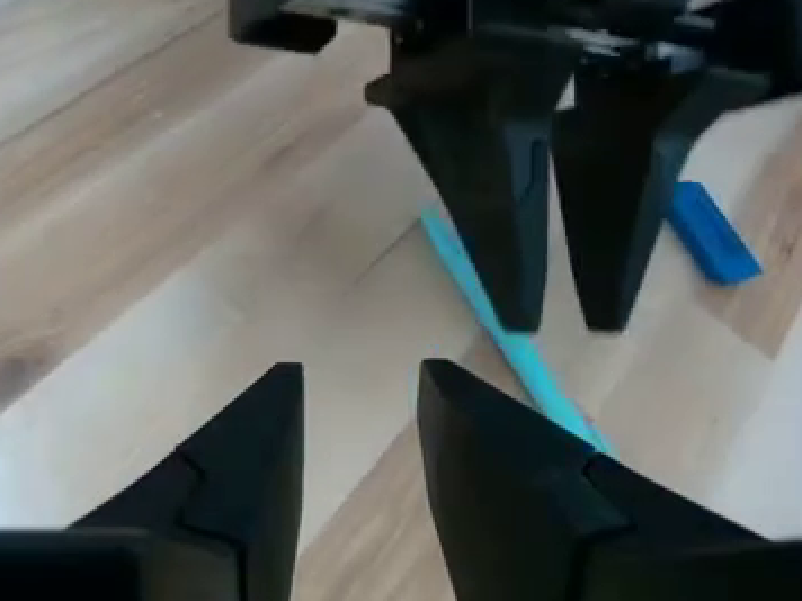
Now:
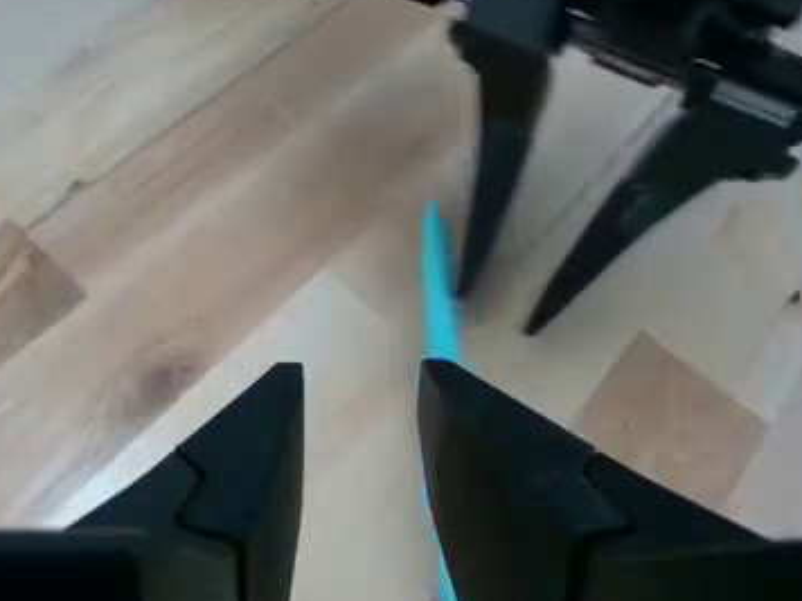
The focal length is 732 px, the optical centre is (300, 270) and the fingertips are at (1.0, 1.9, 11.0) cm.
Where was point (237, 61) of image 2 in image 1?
[114, 59]
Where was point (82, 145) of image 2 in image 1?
out of view
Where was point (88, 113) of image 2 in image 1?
out of view
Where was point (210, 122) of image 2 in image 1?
[83, 116]
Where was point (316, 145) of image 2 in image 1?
[188, 144]
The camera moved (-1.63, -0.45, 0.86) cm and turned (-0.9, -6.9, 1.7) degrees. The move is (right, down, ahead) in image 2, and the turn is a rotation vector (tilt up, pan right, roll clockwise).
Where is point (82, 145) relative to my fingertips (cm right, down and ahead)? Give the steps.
Same point in image 1: out of view, so can't triangulate
Depth by eye ≈ 25.2 cm
Right of the camera = (x − centre x) × depth / focal length = (82 − 300) × 25.2 / 732 = -7.5 cm
Down from the camera = (y − centre y) × depth / focal length = (145 − 270) × 25.2 / 732 = -4.3 cm
From the fingertips = (right, down, depth) − fingertips = (-7.5, -4.3, 25.2) − (1.0, 1.9, 11.0) = (-8.5, -6.2, 14.2) cm
Between the fingers? no
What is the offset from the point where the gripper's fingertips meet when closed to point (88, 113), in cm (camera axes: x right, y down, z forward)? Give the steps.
Same point in image 1: out of view, so can't triangulate
Depth by eye ≈ 25.9 cm
Right of the camera = (x − centre x) × depth / focal length = (88 − 300) × 25.9 / 732 = -7.5 cm
Down from the camera = (y − centre y) × depth / focal length = (113 − 270) × 25.9 / 732 = -5.6 cm
From the fingertips = (right, down, depth) − fingertips = (-7.5, -5.6, 25.9) − (1.0, 1.9, 11.0) = (-8.5, -7.5, 14.9) cm
Between the fingers? no
